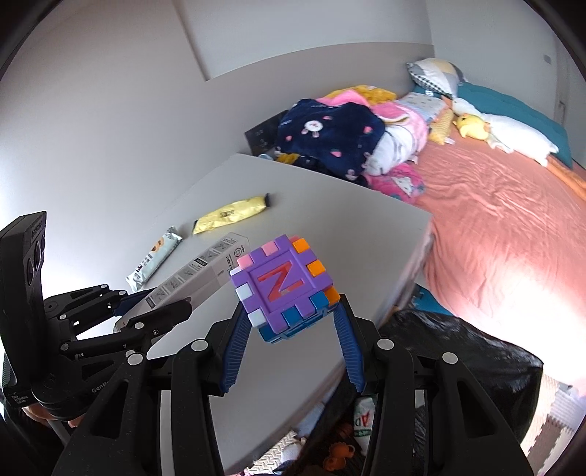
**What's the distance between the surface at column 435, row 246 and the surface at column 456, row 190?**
237 mm

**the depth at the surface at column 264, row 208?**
372 mm

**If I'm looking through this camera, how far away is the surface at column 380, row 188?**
569 mm

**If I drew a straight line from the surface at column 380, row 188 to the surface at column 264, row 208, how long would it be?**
360 mm

